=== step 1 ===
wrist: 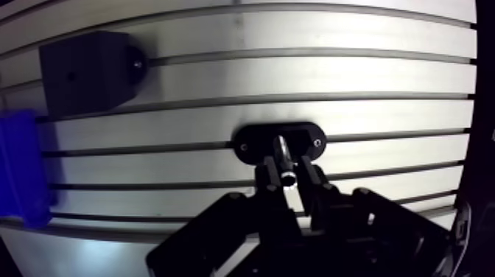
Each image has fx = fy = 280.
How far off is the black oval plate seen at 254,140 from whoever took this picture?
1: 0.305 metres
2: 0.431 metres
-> 1
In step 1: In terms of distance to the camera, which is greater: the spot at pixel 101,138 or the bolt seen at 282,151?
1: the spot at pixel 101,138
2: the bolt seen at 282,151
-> 1
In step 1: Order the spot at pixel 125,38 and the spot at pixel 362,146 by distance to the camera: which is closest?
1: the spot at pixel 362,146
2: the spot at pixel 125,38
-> 2
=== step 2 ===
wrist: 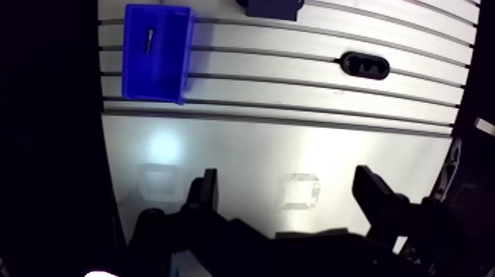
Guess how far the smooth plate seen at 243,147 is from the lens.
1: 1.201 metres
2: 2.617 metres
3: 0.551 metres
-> 3
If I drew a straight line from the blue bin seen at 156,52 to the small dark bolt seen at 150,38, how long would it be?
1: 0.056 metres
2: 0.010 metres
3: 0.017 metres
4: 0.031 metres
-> 4
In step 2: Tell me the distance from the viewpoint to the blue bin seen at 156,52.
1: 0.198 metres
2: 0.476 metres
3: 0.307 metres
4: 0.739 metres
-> 2
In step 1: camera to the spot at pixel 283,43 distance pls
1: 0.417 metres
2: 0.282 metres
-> 2
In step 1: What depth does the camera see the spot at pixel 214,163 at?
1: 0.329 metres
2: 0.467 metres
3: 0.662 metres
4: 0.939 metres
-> 1
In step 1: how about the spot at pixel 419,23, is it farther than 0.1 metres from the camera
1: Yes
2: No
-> 1
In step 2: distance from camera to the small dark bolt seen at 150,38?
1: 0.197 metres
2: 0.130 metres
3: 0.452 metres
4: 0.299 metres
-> 3
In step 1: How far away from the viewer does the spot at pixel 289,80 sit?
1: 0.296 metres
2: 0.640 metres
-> 1
